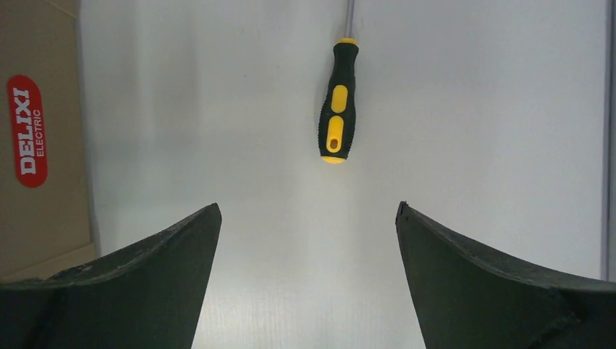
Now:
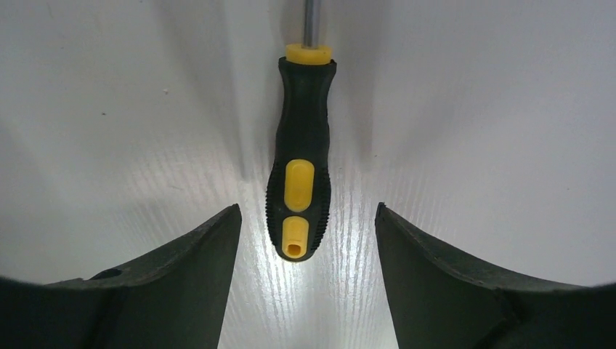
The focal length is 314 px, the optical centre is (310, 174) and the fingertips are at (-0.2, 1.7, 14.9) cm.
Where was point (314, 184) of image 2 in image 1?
[347, 100]
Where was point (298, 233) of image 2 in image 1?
[337, 128]
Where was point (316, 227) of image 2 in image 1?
[348, 127]
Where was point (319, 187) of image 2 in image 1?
[350, 102]
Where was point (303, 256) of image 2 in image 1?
[339, 151]
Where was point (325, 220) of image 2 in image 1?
[352, 127]
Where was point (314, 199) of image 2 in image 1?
[347, 107]
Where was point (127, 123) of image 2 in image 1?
[254, 81]
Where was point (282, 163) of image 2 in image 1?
[331, 91]
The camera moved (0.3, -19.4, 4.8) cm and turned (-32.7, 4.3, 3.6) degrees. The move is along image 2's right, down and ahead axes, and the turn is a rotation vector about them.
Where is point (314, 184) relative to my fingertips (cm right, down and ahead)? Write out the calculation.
Match in image 1: (347, 100)
Lens distortion: small
Without the rotation = (347, 100) rotated by (32.7, -4.3, -3.6) degrees = (319, -152)
Parallax in y = -152 − 184 = -336 px
Pixels from centre = -152 − 174 = -326 px
Depth = (focal length × move down − pixels from centre × move ahead) ÷ parallax = (314 × (-19.4) − (-326) × 4.8) ÷ (-336) = (-6091.6 − (-1564.8)) ÷ (-336) = -4526.8 ÷ (-336) = 13.5 cm
Right of the camera = (x − centre x) × depth ÷ focal length = (314 − 310) × 13.5 ÷ 314 = 0.2 cm
Down from the camera = (y − centre y) × depth ÷ focal length = (184 − 174) × 13.5 ÷ 314 = 0.4 cm
Offset = (right, down, depth) − fingertips = (0.2, 0.4, 13.5) − (-0.2, 1.7, 14.9) = (0.4, -1.3, -1.4) cm
If I closed now, would that point be between the fingertips? no
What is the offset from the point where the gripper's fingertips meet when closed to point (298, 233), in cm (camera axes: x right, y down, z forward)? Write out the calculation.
Match in image 1: (337, 128)
Lens distortion: small
Without the rotation = (337, 128) rotated by (32.7, -4.3, -3.6) degrees = (307, -100)
Parallax in y = -100 − 233 = -333 px
Pixels from centre = -100 − 174 = -274 px
Depth = (focal length × move down − pixels from centre × move ahead) ÷ parallax = (314 × (-19.4) − (-274) × 4.8) ÷ (-333) = (-6091.6 − (-1315.2)) ÷ (-333) = -4776.4 ÷ (-333) = 14.3 cm
Right of the camera = (x − centre x) × depth ÷ focal length = (298 − 310) × 14.3 ÷ 314 = -0.5 cm
Down from the camera = (y − centre y) × depth ÷ focal length = (233 − 174) × 14.3 ÷ 314 = 2.7 cm
Offset = (right, down, depth) − fingertips = (-0.5, 2.7, 14.3) − (-0.2, 1.7, 14.9) = (-0.3, 1.0, -0.6) cm
If I closed now, would that point be between the fingertips? yes
